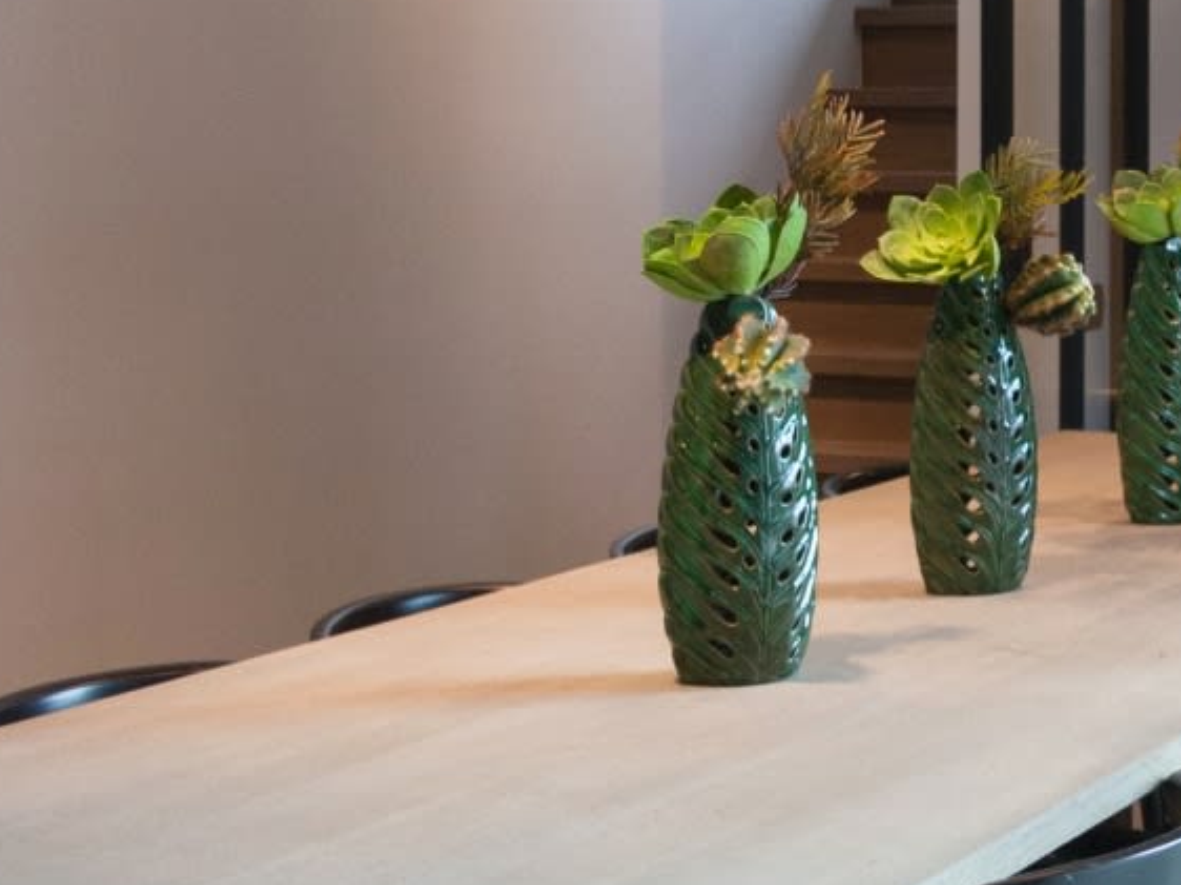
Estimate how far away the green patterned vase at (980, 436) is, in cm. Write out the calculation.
Endpoints: (974, 276), (972, 596)
Real size ~ 36.3 cm
Apparent size = sqrt((974 - 972)**2 + (596 - 276)**2) = 320 px
Focal length ~ 2930 px
Depth = focal length * real size / apparent size = 2930 * 36.3 / 320 = 332.4 cm
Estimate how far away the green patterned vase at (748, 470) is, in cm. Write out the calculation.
Endpoints: (739, 300), (736, 687)
Real size ~ 37.0 cm
Apparent size = sqrt((739 - 736)**2 + (687 - 300)**2) = 387 px
Depth = focal length * real size / apparent size = 2930 * 37.0 / 387 = 280.1 cm
